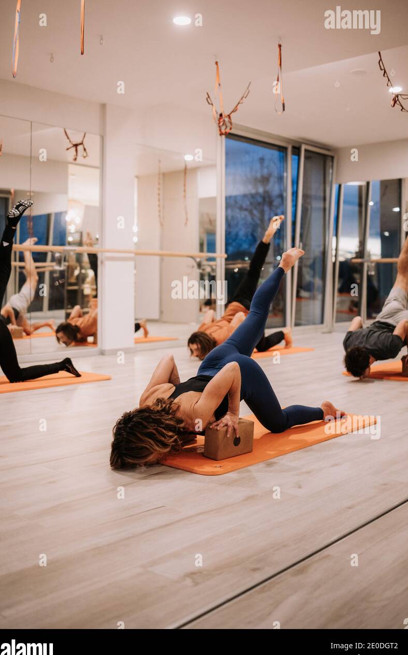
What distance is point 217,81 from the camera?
225 inches

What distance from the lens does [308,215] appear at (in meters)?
9.56

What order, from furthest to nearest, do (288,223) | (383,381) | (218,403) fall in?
1. (288,223)
2. (383,381)
3. (218,403)

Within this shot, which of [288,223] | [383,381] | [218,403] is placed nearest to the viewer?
[218,403]

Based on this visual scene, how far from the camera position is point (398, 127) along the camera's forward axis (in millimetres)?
8247

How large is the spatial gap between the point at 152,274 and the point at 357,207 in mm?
4189

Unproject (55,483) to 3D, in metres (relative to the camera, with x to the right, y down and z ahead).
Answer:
(-0.60, 0.63, 2.46)

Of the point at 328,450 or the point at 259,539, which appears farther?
the point at 328,450

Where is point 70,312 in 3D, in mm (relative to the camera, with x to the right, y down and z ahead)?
(-1403, -159, 6405)

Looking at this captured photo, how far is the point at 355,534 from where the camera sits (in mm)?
1951

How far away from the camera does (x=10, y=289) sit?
228 inches

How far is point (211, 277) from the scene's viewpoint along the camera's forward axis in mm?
7817

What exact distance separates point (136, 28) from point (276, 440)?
10.4 feet

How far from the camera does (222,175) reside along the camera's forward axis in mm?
7915

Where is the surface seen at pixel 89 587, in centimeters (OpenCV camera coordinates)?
(-30, 68, 160)

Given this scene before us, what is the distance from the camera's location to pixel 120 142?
6624 mm

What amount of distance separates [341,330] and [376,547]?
8412 millimetres

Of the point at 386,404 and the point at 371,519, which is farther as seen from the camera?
the point at 386,404

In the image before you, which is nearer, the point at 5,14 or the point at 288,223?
the point at 5,14

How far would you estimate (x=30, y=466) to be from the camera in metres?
2.68

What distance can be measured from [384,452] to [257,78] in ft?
13.1

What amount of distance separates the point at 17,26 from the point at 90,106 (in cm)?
278
